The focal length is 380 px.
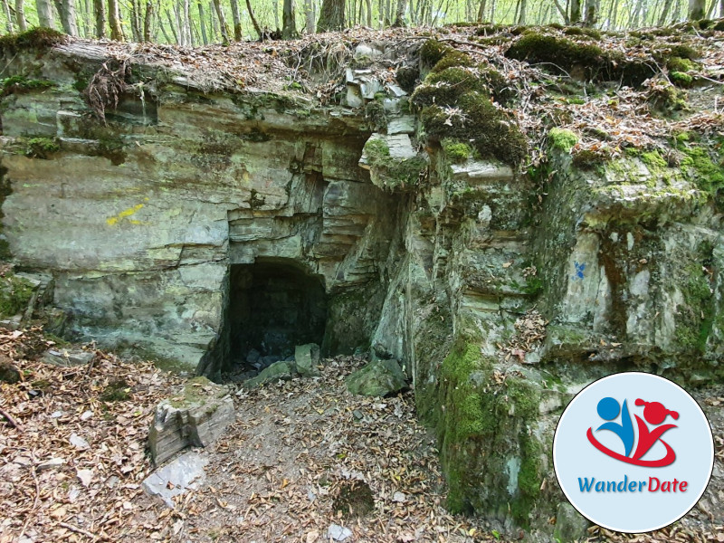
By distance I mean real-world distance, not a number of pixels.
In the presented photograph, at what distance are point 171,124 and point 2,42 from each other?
2792mm

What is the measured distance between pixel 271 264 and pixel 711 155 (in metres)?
8.29

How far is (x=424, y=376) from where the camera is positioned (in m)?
5.25

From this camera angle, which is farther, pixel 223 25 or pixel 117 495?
pixel 223 25

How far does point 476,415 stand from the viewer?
12.8 ft

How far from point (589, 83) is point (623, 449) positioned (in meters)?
5.21

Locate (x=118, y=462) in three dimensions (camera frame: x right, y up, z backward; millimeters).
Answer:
(-2845, -2232, -4473)

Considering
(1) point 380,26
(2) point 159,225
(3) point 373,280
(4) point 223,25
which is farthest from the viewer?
(1) point 380,26

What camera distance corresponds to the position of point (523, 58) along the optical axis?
19.6ft

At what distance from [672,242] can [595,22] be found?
832 cm

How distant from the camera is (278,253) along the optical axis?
27.4 feet

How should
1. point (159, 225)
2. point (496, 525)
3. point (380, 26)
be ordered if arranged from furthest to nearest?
point (380, 26) → point (159, 225) → point (496, 525)

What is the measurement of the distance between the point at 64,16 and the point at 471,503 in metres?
12.1

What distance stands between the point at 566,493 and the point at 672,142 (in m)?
3.84

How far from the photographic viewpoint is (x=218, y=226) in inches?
290

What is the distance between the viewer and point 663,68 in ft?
17.6

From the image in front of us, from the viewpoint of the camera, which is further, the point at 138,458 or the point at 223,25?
the point at 223,25

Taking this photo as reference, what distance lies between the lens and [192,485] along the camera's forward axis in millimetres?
4410

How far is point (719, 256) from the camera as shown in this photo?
383cm

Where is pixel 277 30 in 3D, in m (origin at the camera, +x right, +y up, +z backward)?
(-2.09, 5.96, -9.47)

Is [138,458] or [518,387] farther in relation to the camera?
[138,458]

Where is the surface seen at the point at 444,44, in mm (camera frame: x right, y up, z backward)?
(1307, 3577, -6051)

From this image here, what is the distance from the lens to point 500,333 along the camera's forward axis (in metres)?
4.29
